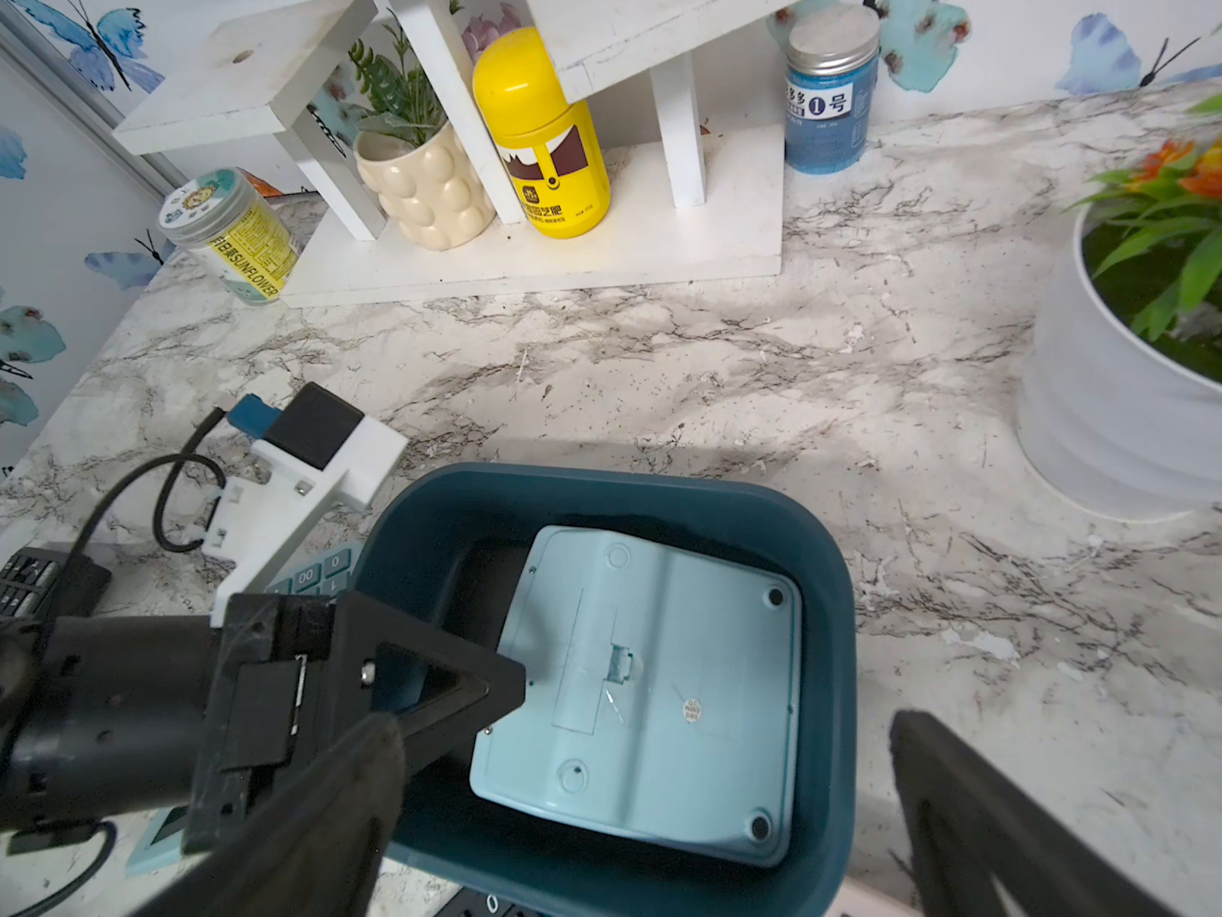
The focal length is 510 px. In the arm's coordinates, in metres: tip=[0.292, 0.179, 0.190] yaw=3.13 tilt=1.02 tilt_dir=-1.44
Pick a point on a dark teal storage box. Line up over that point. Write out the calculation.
Dark teal storage box: at (566, 870)
Going straight down, the gripper lands at: (714, 771)
Gap right in the picture ~ -0.063 m
Gap up in the picture ~ -0.034 m
Picture right, in the arm's axes = (cos(yaw), sin(yaw)) = (cos(3.13), sin(3.13)) = (-1.000, 0.012)
Picture up, in the arm's axes = (-sin(yaw), cos(yaw)) = (-0.012, -1.000)
Move = gap right * picture right + gap up * picture up = -0.063 * (-1.000, 0.012) + (-0.034) * (-0.012, -1.000) = (0.063, 0.033) m
New position = tip + move = (0.292, 0.179) + (0.063, 0.033) = (0.355, 0.212) m
Length of the move = sqrt(0.063**2 + 0.033**2) = 0.071 m
Lined up to begin with (within 0.02 m)? 0.071 >= 0.02, so no
